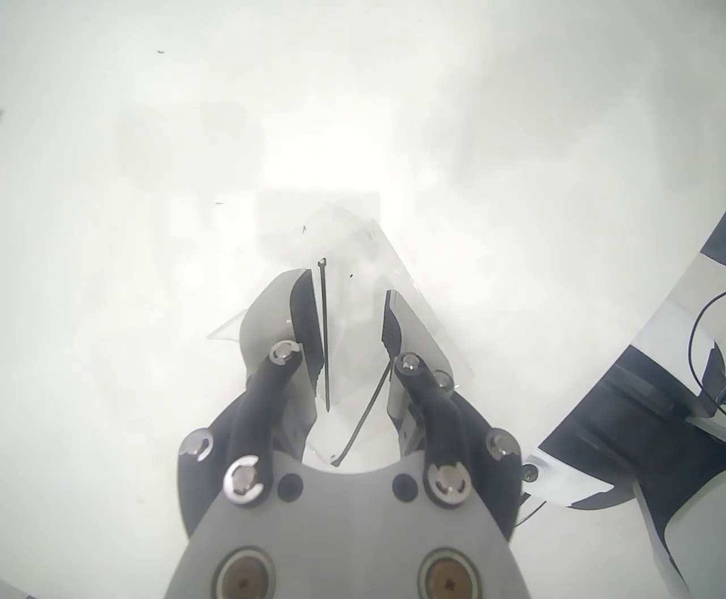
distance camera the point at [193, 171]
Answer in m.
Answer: 0.141 m
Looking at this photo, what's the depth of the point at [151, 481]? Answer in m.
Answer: 0.202 m
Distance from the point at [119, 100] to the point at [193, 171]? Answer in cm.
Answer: 5.2 cm
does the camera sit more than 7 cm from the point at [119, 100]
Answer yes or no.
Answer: yes
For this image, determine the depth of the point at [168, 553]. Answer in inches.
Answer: 9.0 in
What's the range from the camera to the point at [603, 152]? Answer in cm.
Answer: 14.2 cm
